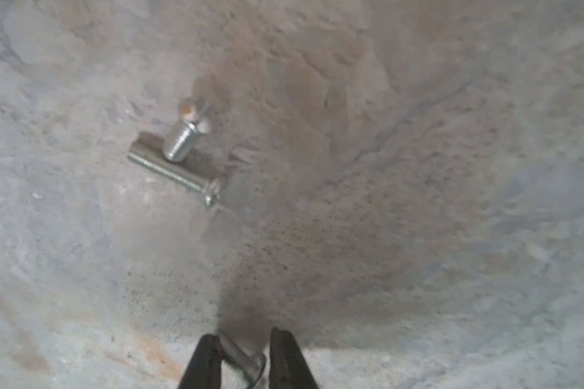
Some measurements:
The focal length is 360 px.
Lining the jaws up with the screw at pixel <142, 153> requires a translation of 24 millimeters to the left and 50 millimeters up.
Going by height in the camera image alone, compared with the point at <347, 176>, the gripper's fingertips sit lower.
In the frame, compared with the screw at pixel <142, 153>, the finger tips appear lower.
